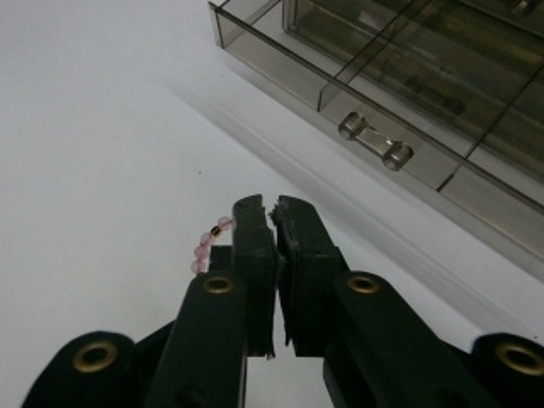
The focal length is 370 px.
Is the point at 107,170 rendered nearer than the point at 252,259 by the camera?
No

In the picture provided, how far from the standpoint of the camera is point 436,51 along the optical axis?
0.663 ft

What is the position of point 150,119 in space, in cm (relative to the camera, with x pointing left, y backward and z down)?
(8.0, -23.7, -5.5)

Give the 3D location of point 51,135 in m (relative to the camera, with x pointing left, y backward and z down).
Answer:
(0.145, -0.230, -0.045)

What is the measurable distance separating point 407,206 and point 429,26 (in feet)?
0.309

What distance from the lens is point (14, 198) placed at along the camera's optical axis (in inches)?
8.28

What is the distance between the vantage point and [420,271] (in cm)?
19.7

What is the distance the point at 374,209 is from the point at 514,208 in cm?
7.1

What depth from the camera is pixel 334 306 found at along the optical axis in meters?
0.072

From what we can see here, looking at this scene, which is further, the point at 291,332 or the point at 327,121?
the point at 327,121

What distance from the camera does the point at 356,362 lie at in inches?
2.61

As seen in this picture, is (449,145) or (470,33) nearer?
(470,33)

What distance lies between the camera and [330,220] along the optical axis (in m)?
0.208

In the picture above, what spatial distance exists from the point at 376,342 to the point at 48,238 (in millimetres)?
201

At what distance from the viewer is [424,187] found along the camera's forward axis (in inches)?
8.57

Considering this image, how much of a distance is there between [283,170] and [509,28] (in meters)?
0.125

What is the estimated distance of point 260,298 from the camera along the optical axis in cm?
7.7

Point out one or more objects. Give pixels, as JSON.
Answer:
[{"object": "pink bead string", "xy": [206, 245]}]
